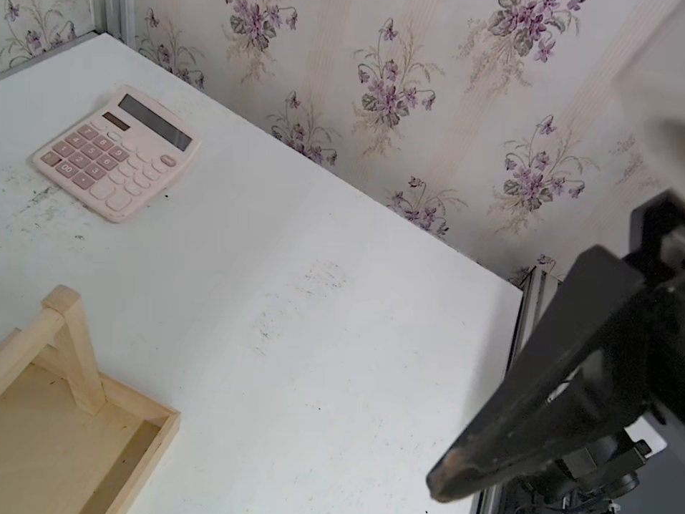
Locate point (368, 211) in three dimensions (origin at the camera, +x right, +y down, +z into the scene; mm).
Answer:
(40, -57, 696)

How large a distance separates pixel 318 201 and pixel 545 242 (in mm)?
343

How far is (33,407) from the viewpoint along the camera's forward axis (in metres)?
0.42

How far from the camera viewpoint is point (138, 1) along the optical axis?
77.4 centimetres

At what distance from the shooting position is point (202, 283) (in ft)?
1.78

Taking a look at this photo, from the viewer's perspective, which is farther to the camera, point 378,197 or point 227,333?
point 378,197

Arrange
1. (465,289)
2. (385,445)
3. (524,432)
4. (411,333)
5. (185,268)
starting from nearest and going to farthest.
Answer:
1. (524,432)
2. (385,445)
3. (185,268)
4. (411,333)
5. (465,289)

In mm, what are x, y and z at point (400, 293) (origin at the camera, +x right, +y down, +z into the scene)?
(77, 46, 619)

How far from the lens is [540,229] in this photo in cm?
70.4

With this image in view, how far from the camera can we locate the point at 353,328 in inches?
22.18

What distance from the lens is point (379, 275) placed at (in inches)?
24.69

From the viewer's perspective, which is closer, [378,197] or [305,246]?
[305,246]

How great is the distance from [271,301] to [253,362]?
78mm

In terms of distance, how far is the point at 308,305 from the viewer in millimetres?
566

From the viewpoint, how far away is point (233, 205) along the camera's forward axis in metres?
0.62

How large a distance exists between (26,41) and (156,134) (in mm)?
241

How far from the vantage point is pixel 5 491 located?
37.4cm

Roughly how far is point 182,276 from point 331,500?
0.27 meters

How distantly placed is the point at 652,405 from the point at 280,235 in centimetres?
51.0

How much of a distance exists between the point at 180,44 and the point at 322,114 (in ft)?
0.78

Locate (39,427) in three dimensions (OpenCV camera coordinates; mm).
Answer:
(-248, 133, 408)

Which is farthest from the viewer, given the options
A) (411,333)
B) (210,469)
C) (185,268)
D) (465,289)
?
(465,289)

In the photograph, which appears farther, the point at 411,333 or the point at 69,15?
the point at 69,15
